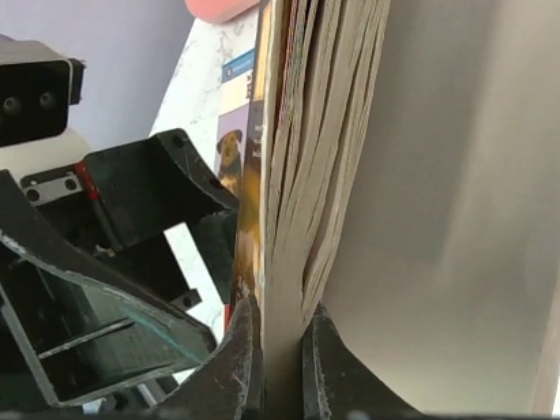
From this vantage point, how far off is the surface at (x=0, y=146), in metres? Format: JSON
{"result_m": 0.254}
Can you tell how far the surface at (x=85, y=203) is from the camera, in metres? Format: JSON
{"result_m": 0.263}
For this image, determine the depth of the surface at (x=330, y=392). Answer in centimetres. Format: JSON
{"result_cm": 8.2}
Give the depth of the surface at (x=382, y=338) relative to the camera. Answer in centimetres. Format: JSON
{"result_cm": 14.9}
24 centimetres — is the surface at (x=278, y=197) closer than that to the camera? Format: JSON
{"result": true}
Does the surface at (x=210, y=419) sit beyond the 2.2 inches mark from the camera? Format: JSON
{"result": true}
